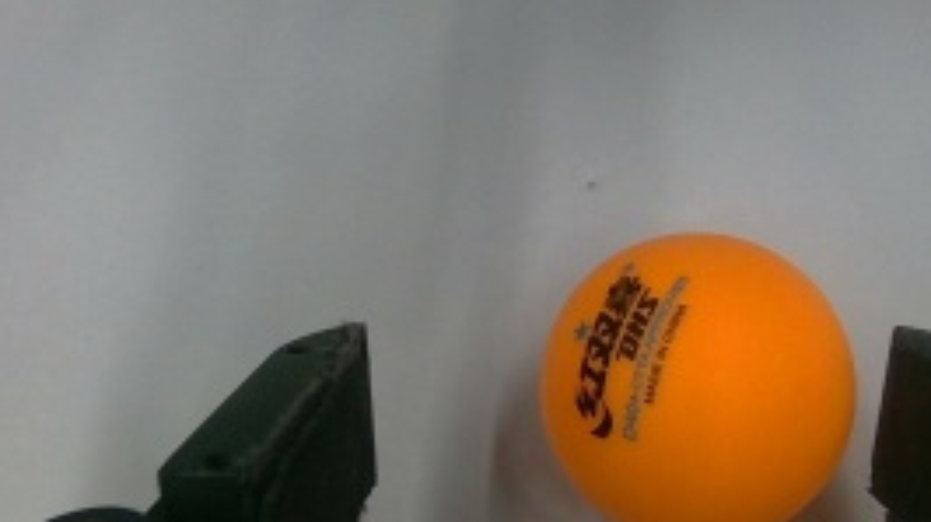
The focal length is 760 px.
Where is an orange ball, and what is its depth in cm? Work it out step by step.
Pixel: (698, 376)
Opposite edges: (540, 390), (852, 390)
Apparent size = 852 - 540 = 312 px
Physical size ~ 3.8 cm
Distance from the camera = focal length * physical size / apparent size = 760 * 3.8 / 312 = 9.3 cm
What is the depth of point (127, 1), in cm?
16.2
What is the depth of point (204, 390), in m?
0.129
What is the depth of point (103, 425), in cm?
12.9
